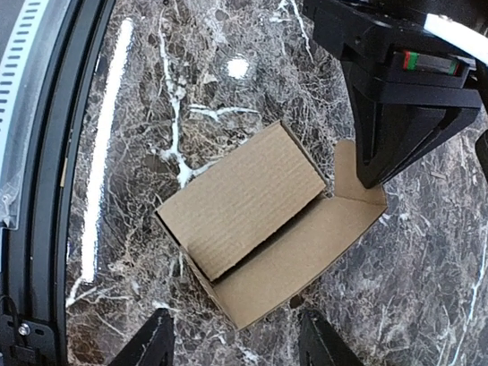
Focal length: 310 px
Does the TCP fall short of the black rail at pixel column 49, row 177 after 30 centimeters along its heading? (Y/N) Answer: N
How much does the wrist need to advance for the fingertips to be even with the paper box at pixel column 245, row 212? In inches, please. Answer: 4.1 inches
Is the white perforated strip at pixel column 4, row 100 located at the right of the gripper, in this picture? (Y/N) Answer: N
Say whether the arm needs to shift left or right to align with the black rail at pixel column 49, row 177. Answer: left
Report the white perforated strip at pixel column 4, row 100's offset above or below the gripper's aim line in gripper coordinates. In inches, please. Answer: up: 1.5 inches
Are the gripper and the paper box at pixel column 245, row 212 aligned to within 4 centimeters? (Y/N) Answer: Y
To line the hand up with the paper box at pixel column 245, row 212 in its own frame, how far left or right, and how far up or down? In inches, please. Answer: right: 0.2 inches / down: 1.0 inches
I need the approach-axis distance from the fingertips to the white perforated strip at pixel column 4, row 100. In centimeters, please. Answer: 21.1 centimeters
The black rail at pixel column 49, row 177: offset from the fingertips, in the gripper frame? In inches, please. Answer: left: 7.6 inches / down: 1.5 inches / forward: 7.1 inches
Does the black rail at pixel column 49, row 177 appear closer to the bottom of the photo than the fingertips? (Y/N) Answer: N
